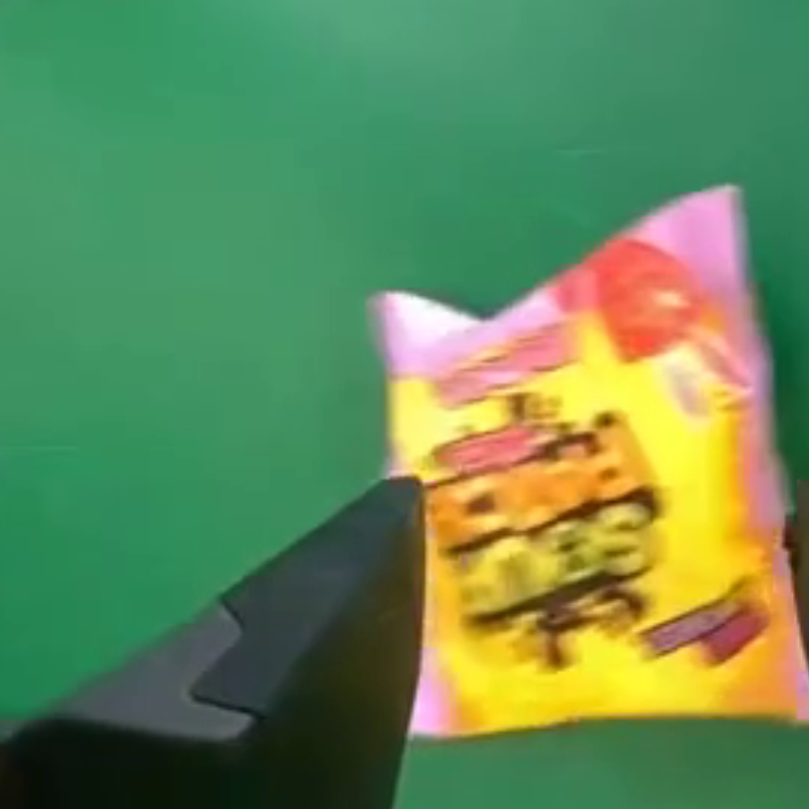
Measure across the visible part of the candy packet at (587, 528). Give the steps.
Real span ≈ 6.3 cm
Opposite edges: (551, 282), (615, 715)
Apparent span = √((615 - 551)² + (715 - 282)²) = 438 px
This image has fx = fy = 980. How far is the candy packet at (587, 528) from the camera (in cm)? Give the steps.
Distance = focal length · real span / apparent span = 980 · 6.3 / 438 = 14.1 cm
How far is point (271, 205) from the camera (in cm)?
20.8
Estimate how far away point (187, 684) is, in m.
0.060
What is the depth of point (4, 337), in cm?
23.6
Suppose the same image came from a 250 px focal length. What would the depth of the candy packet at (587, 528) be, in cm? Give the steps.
Distance = focal length · real span / apparent span = 250 · 6.3 / 438 = 3.6 cm
